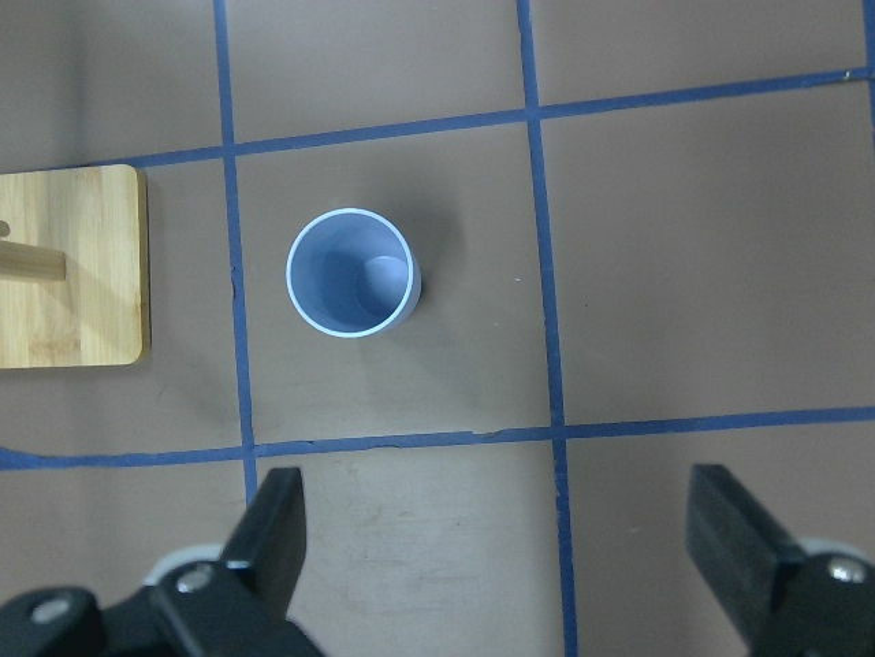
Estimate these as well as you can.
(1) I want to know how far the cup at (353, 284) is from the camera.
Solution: 485 millimetres, roughly.
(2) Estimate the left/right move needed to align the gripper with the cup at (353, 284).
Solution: Best guess: 91 millimetres left.
